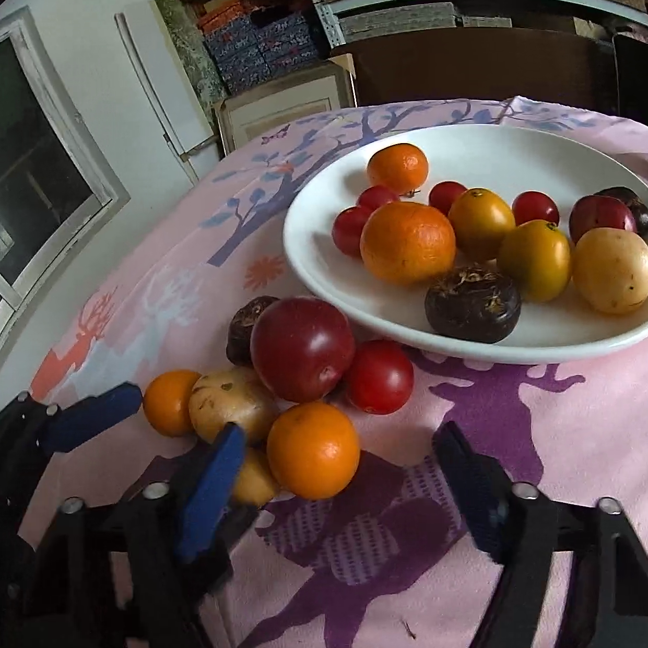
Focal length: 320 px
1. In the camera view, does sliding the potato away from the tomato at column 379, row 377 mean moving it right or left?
left
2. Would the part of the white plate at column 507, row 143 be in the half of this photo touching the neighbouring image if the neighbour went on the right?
yes
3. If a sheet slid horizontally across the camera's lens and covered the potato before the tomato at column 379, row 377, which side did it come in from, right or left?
left
